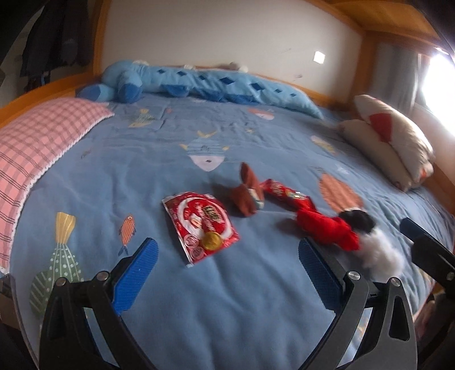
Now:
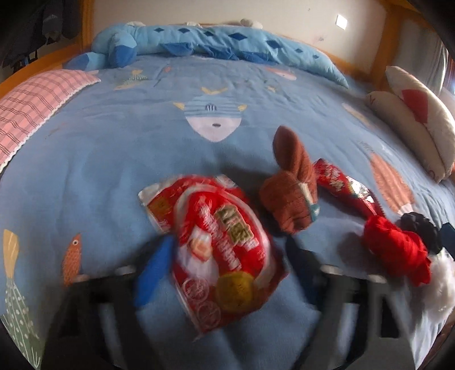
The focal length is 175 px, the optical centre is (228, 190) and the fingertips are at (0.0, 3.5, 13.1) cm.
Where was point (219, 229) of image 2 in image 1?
[205, 215]
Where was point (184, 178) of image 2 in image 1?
[188, 193]
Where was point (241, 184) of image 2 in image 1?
[222, 193]
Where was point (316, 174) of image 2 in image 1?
[263, 186]
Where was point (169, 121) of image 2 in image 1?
[178, 157]
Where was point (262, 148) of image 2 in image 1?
[236, 174]
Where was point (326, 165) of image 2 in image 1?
[272, 182]
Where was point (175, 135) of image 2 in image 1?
[184, 165]
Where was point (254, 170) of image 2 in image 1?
[229, 186]
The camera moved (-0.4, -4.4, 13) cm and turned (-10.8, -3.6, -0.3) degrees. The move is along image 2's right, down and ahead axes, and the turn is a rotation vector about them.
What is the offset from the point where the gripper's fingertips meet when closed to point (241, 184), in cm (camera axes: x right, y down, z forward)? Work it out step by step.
Match in image 1: (222, 193)
Lens distortion: small
Without the rotation = (222, 193) rotated by (10.8, 3.6, 0.3) degrees = (233, 160)
Disparity in y = 160 - 184 = -24 px
Pixels from centre = 160 - 190 = -30 px
Depth = (focal length * move down - pixels from centre * move ahead) / disparity = (175 * (-4.4) - (-30) * 13) / (-24) = (-770 - (-390)) / (-24) = -380 / (-24) = 15.8 cm
Right of the camera = (x - centre x) * depth / focal length = (241 - 228) * 15.8 / 175 = 1.2 cm
Down from the camera = (y - centre y) * depth / focal length = (184 - 190) * 15.8 / 175 = -0.5 cm
From the fingertips = (right, down, depth) - fingertips = (1.2, -0.5, 15.8) - (0.0, 3.5, 13.1) = (1.2, -4.0, 2.7) cm
Is that point where the fingertips would close? no
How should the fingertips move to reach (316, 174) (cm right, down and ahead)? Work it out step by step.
Match in image 1: (263, 186)
Lens distortion: too large to triangulate
Depth by eye ≈ 15.4 cm
Right of the camera ≈ 8.5 cm
Down from the camera ≈ -1.5 cm
From the fingertips = (right, down, depth) - fingertips = (8.5, -1.5, 15.4) - (0.0, 3.5, 13.1) = (8.5, -5.0, 2.3) cm
Is that point where the fingertips would close? no
